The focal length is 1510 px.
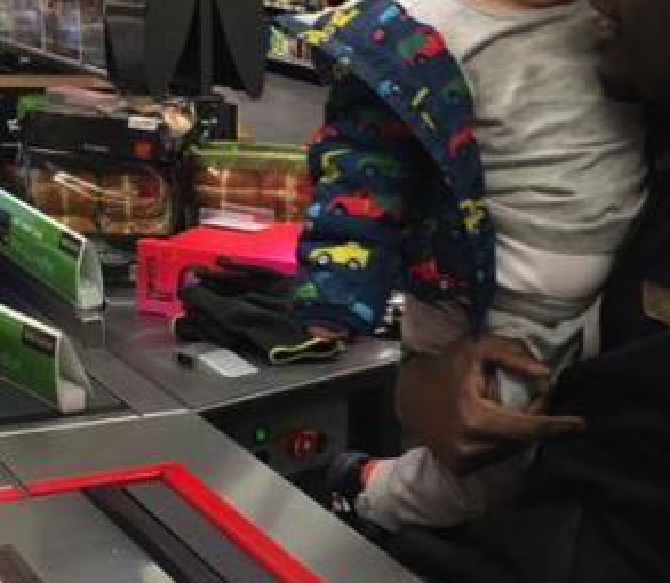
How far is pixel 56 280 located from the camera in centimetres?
216

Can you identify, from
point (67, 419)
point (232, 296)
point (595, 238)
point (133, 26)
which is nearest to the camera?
point (595, 238)

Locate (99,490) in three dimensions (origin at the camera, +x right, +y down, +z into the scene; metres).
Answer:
(-0.26, 0.22, 1.68)

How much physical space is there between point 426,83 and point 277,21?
2.04 ft

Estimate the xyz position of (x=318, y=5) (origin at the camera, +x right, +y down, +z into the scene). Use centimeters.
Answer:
(-13, -243, 1288)

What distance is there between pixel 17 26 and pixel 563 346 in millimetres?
2829

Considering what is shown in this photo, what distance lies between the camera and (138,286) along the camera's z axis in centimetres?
240

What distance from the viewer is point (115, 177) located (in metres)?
2.63

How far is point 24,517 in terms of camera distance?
1.60m

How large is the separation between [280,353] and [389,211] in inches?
26.4

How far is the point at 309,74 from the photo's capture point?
1247 cm

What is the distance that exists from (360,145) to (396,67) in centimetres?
10

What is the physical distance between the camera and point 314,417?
84.9 inches

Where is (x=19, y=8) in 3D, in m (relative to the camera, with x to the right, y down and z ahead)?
(-0.80, -0.72, 3.93)

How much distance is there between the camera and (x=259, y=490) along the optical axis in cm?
167

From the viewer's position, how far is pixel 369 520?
1717 mm

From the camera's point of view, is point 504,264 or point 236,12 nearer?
point 504,264

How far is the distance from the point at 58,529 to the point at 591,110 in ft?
2.25

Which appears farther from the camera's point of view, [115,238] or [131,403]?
[115,238]

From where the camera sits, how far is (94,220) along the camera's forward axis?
2.65m

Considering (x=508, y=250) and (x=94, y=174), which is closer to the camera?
(x=508, y=250)

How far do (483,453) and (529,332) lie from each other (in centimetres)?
15

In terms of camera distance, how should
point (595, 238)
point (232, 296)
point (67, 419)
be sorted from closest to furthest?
1. point (595, 238)
2. point (67, 419)
3. point (232, 296)
